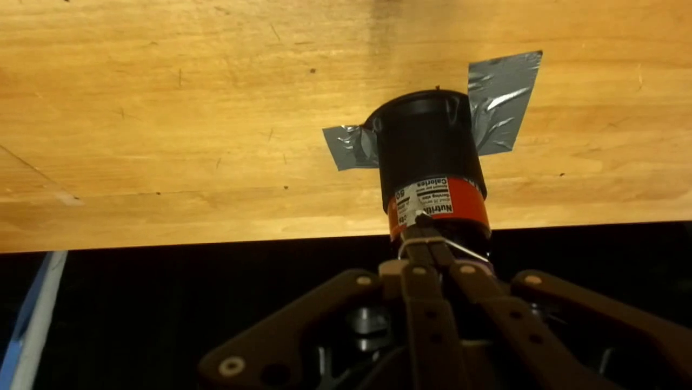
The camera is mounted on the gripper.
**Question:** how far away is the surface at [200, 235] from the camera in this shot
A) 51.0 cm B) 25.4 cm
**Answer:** A) 51.0 cm

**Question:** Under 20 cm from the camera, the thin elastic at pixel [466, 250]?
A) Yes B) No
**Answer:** B) No

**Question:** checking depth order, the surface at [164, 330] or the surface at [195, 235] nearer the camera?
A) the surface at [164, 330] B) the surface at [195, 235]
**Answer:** B) the surface at [195, 235]

